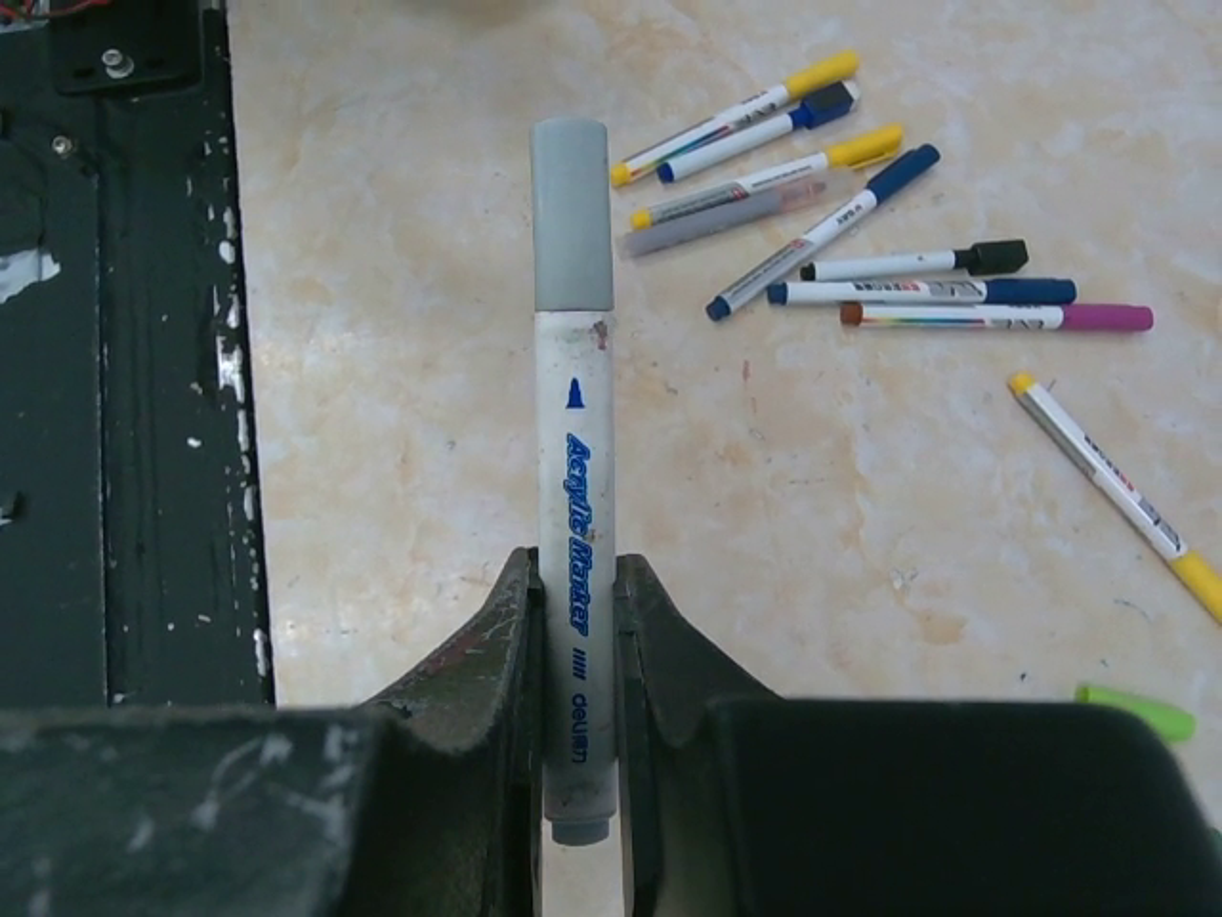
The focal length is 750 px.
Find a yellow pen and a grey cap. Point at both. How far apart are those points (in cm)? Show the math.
Yellow pen: pixel (871, 148), depth ≈ 36.2 cm
Grey cap: pixel (575, 281), depth ≈ 11.8 cm
Difference in the image plane ≈ 18.2 cm
Depth difference = 36.2 − 11.8 = 24.4 cm
Straight-line distance = √(difference in the image plane² + depth difference²) = √(18.2² + 24.4²) = 30.4 cm
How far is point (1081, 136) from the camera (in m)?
0.376
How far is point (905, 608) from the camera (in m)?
0.315
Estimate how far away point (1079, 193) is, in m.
0.367
